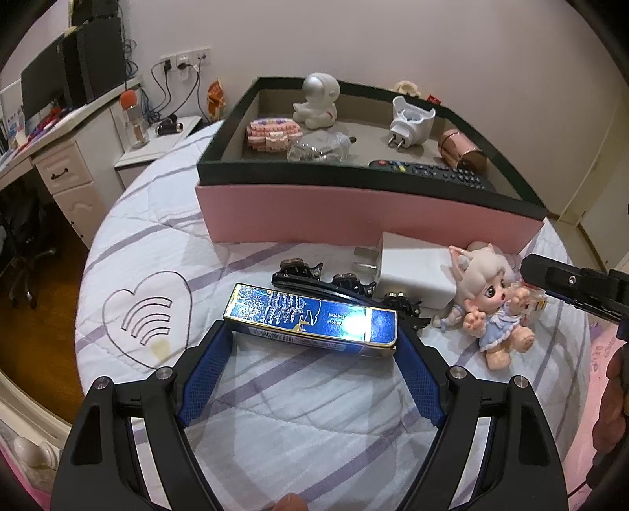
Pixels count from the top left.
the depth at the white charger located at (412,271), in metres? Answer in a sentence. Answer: Looking through the camera, the white charger located at (412,271) is about 0.131 metres away.
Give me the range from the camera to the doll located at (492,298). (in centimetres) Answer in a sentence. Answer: Seen from the camera, the doll located at (492,298) lies at a depth of 11.1 centimetres.
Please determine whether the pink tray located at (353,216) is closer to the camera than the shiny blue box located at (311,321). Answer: Nope
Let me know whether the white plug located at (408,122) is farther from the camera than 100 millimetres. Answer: Yep
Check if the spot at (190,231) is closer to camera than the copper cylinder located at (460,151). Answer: Yep
